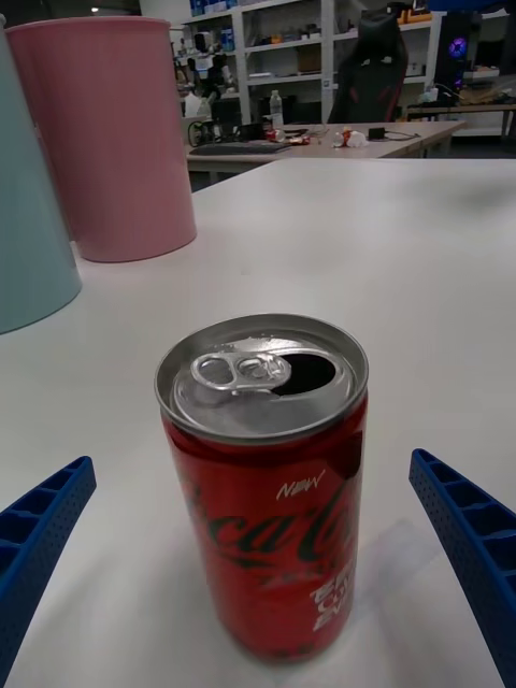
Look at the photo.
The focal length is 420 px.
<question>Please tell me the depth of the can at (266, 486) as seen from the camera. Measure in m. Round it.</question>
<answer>0.09 m</answer>
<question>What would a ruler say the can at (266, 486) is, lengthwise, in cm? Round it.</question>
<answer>11 cm</answer>
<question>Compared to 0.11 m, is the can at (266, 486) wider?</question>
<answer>No</answer>
